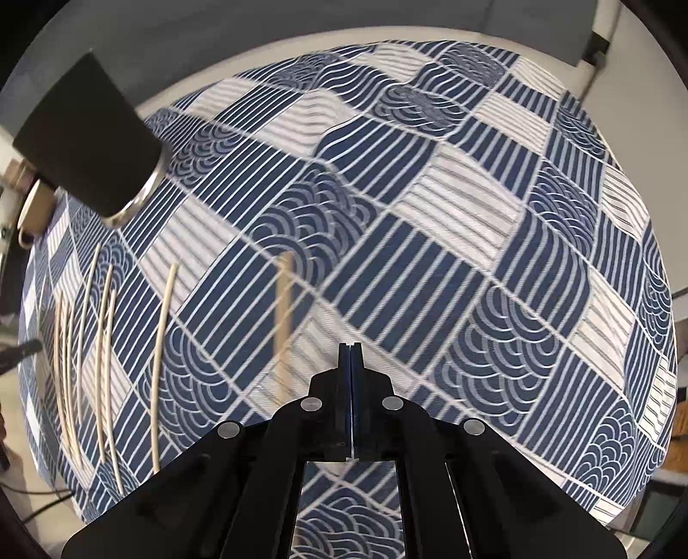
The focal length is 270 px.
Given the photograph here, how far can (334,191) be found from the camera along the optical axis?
167 mm

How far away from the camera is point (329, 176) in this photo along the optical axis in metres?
0.170

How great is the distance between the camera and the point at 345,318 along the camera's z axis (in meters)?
0.144

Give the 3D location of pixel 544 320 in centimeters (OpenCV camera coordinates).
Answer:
(12.4, 2.1, 12.8)

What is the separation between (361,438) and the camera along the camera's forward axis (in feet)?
0.219

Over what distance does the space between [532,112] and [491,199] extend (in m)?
0.156

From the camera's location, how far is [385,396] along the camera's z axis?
82mm

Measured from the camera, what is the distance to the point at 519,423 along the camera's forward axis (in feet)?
0.375

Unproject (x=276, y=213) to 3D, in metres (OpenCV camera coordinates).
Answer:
(-0.044, -0.049, 0.167)

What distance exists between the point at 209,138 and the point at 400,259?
0.706ft

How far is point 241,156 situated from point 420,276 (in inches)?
6.64

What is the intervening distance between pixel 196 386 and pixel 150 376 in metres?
0.047

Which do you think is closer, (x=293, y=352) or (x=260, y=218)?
(x=293, y=352)

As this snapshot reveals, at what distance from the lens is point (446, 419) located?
0.402ft

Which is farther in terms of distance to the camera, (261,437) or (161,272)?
(161,272)

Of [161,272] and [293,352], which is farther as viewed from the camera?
[161,272]

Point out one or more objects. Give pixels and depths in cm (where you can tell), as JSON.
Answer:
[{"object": "black holder", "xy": [90, 137]}, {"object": "cloth", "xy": [494, 240], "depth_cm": 14.6}]

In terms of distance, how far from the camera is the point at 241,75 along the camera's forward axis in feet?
0.779
